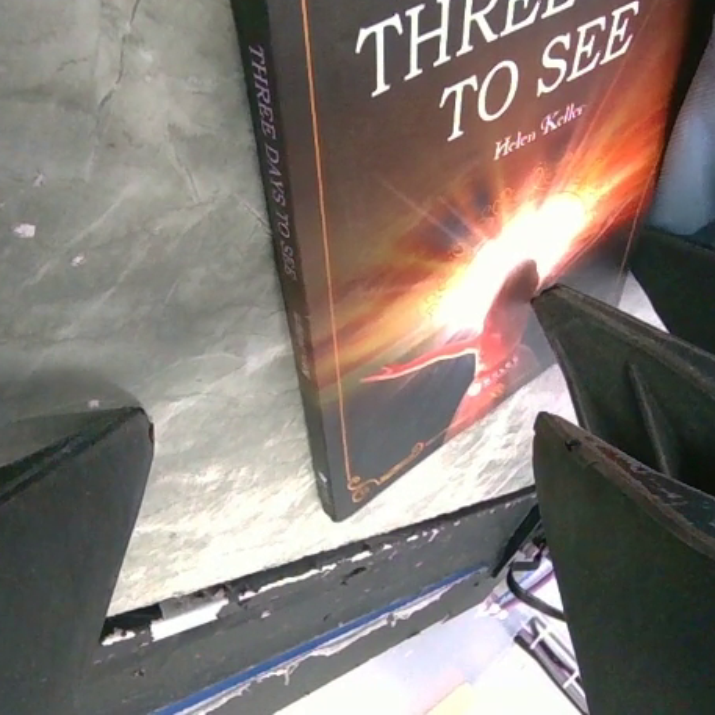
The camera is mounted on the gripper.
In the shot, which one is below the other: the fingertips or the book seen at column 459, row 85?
In the shot, the fingertips are below the book seen at column 459, row 85.
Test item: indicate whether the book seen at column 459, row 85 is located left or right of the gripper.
Right, no doubt.
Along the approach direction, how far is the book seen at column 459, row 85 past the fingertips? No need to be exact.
Roughly 5 cm.
